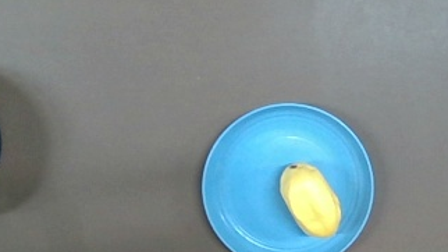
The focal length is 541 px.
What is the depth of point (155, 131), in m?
0.639
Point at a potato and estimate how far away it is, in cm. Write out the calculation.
Position in the image: (309, 198)
Endpoints: (290, 166), (332, 235)
Size in pixels = √((332 - 290)² + (235 - 166)²) = 81 px
Real size ≈ 9.0 cm
Distance from the camera = focal length × real size / size in pixels = 541 × 9.0 / 81 = 60.1 cm
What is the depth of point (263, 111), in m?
0.616
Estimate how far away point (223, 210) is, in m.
0.641
